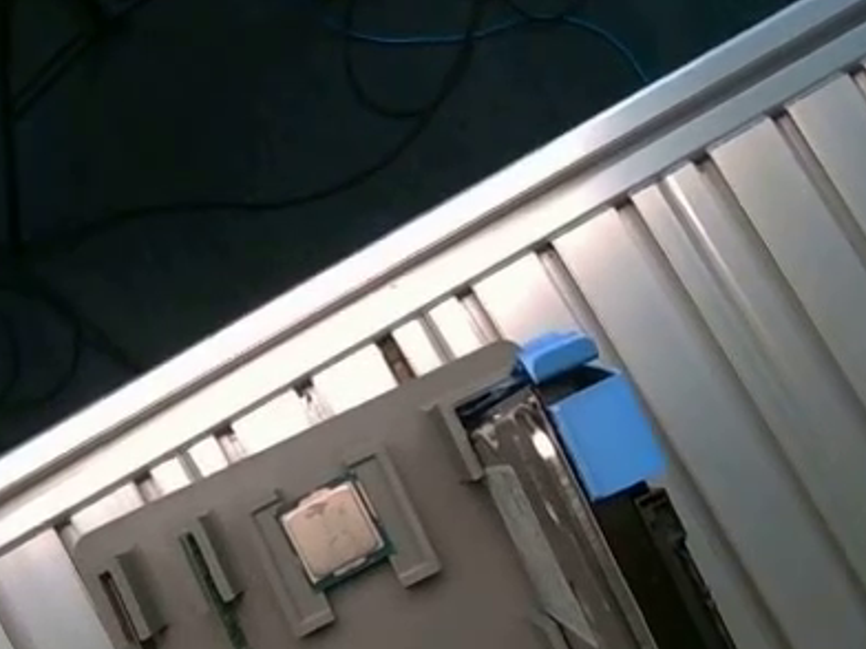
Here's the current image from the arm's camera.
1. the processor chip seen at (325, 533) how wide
The true width of the processor chip seen at (325, 533) is 3.3 cm.
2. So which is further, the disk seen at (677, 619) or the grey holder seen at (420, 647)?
As for the disk seen at (677, 619) and the grey holder seen at (420, 647), the farther away is the grey holder.
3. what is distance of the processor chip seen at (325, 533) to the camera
The processor chip seen at (325, 533) sits 35.1 cm from the camera.
